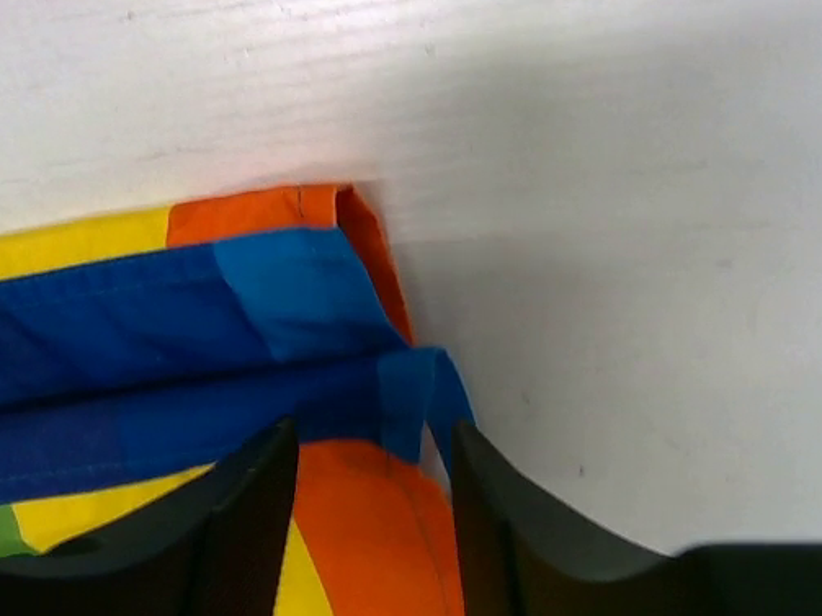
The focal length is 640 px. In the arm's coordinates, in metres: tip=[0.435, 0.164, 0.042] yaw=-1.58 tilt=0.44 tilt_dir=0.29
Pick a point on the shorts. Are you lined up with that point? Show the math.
Shorts: pixel (120, 334)
Spot straight below the gripper: (378, 415)
Error right in the picture ~ -0.065 m
Error up in the picture ~ 0.016 m
Picture right, in the arm's axes = (cos(yaw), sin(yaw)) = (cos(-1.58), sin(-1.58)) = (-0.009, -1.000)
Picture up, in the arm's axes = (-sin(yaw), cos(yaw)) = (1.000, -0.009)
Move = error right * picture right + error up * picture up = -0.065 * (-0.009, -1.000) + 0.016 * (1.000, -0.009) = (0.017, 0.065) m
Target = tip + move = (0.435, 0.164) + (0.017, 0.065) = (0.452, 0.229) m
Length of the move = sqrt(0.017**2 + 0.065**2) = 0.067 m
Lined up (within 0.02 m)? 0.067 >= 0.02, so no
